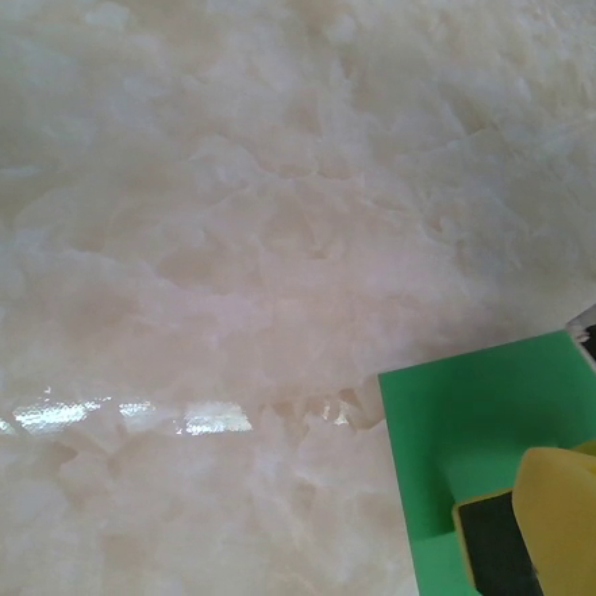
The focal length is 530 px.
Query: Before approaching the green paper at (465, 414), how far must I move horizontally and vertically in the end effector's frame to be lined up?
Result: right 4.6 in, then down 4.8 in
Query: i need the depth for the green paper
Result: ~11.3 in
